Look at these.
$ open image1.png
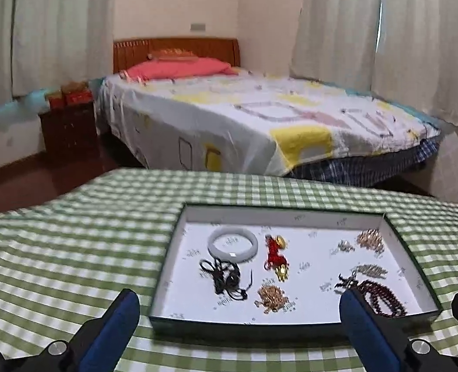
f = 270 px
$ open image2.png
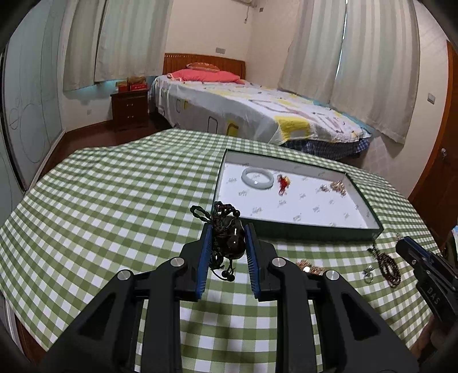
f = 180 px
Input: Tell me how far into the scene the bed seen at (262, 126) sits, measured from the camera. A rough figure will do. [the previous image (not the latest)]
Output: Roughly 67 cm.
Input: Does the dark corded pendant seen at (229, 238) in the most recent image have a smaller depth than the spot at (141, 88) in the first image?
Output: Yes.
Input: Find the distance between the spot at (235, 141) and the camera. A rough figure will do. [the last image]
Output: Roughly 57 cm.
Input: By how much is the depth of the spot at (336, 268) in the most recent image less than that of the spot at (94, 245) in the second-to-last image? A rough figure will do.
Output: 15 cm.
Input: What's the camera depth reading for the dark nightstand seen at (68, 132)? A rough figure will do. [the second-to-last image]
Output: Roughly 179 cm.
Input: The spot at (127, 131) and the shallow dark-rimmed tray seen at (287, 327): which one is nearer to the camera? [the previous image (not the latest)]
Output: The shallow dark-rimmed tray seen at (287, 327).
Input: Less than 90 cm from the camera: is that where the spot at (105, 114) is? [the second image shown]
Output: No.
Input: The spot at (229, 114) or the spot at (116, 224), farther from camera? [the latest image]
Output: The spot at (229, 114).
